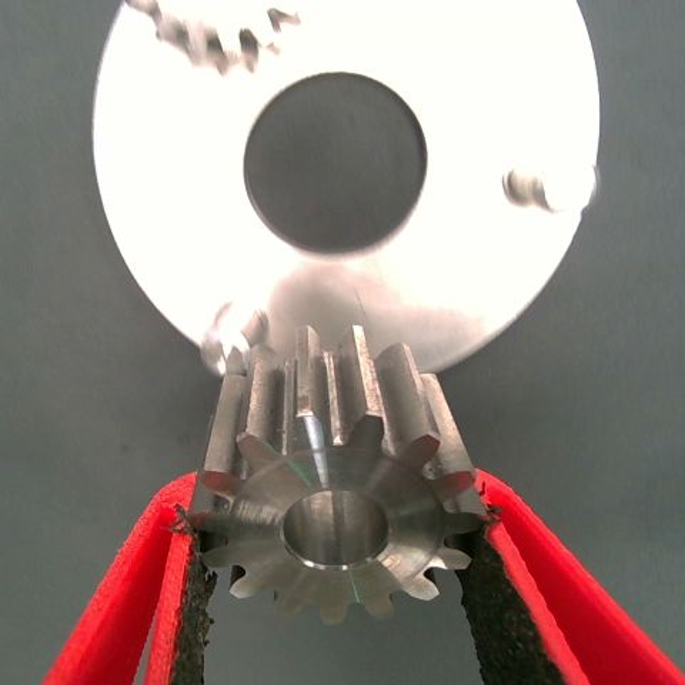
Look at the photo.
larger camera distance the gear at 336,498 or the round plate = round plate
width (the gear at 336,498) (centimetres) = 4.0
